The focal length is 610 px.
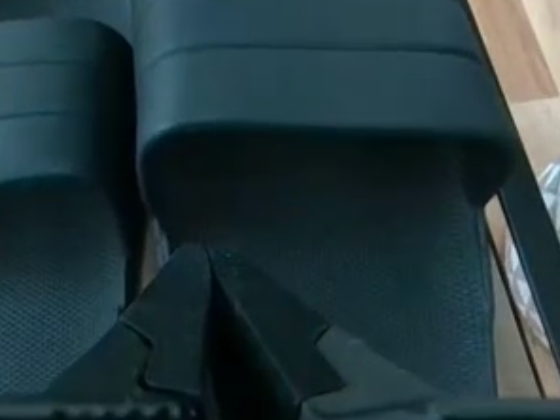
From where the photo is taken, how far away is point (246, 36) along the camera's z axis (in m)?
0.150

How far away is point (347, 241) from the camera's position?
0.553ft

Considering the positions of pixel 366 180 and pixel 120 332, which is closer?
pixel 120 332

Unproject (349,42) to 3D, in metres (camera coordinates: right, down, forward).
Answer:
(0.016, -0.041, 0.154)

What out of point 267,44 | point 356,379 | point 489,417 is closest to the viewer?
point 489,417

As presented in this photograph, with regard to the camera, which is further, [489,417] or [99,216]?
[99,216]

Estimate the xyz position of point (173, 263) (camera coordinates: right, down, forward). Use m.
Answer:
(-0.017, 0.008, 0.095)

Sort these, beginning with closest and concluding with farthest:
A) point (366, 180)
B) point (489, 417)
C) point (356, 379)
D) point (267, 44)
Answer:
point (489, 417) < point (356, 379) < point (267, 44) < point (366, 180)

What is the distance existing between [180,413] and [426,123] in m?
0.124

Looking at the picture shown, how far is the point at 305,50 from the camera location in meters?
0.151

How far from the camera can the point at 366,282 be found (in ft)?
0.547

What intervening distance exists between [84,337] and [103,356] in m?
0.095

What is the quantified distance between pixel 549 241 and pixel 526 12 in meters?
0.288

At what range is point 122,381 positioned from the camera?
61 mm

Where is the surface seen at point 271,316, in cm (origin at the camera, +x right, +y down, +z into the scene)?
(-0.1, 1.3, 7.9)

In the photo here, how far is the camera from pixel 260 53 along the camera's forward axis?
148 mm

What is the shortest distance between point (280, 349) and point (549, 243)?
0.129 metres

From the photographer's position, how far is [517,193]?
0.599 feet

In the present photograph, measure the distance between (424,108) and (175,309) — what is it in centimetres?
9.4

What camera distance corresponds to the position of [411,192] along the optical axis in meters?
0.173

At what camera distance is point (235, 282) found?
0.089 m

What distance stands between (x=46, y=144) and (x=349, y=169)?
0.262 feet

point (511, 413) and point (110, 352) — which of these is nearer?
point (511, 413)
